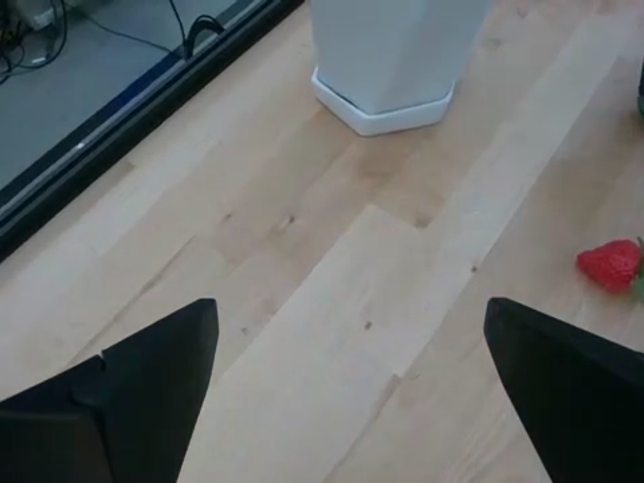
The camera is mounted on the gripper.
Q: Which is at less depth: point (11, 297) or point (490, 51)?
A: Point (11, 297)
Q: Which is at less depth: point (11, 328) or point (505, 116)?
A: Point (11, 328)
Q: Which is at less depth: point (43, 447) or point (287, 358)?
A: Point (43, 447)
